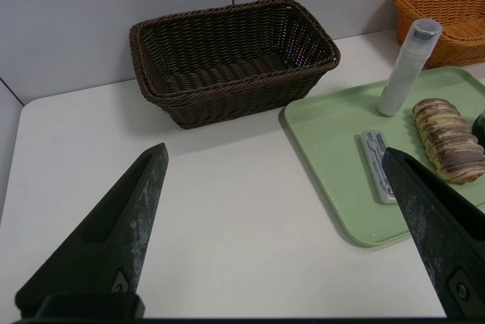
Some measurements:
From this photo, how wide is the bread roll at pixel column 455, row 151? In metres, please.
0.070 m
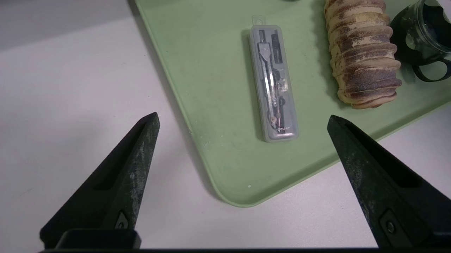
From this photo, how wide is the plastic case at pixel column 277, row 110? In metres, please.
0.036 m
